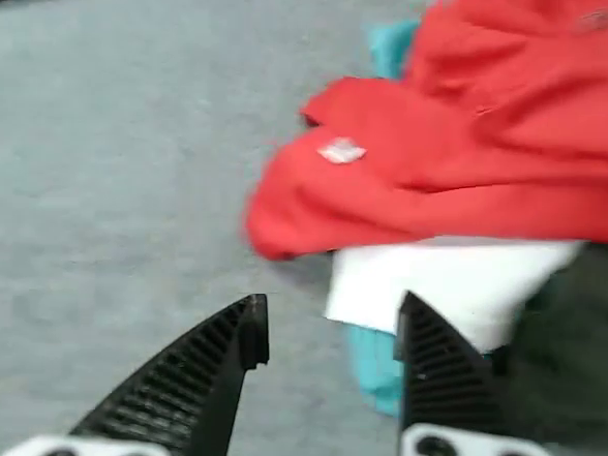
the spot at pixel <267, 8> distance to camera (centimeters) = 35
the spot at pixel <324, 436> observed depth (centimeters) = 23
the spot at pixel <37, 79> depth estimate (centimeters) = 34
